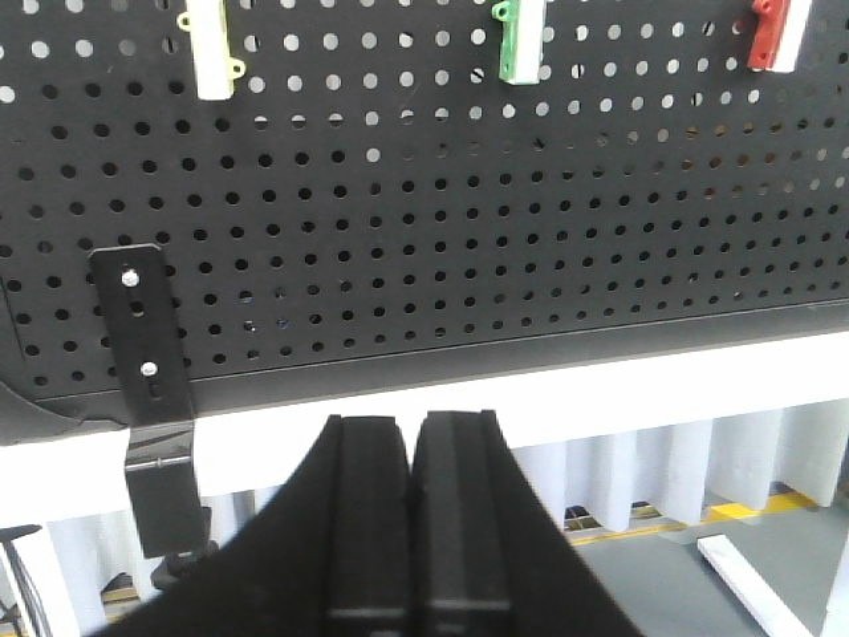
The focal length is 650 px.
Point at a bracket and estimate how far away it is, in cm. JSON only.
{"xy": [130, 279], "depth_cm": 29.1}
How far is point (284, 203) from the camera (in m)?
0.294
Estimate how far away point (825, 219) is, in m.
0.360
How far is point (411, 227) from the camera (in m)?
0.311
